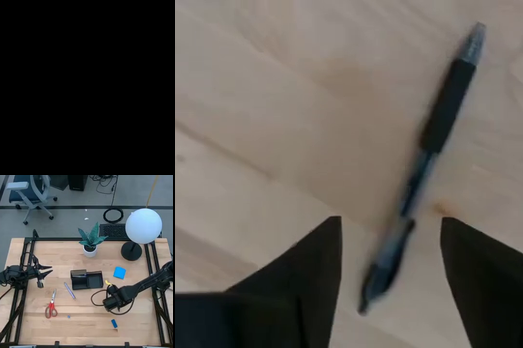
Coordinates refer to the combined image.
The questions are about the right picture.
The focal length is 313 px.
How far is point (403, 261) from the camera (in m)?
0.18
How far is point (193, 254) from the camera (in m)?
0.18
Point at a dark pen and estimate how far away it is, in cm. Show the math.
Position in the image: (421, 167)
Opposite edges: (364, 313), (481, 23)
Size in the image = √((481 − 364)² + (313 − 23)²) = 313 px
Real size ≈ 16.8 cm
Distance from the camera = focal length × real size ÷ size in the image = 313 × 16.8 ÷ 313 = 16.8 cm
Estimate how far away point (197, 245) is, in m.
0.17
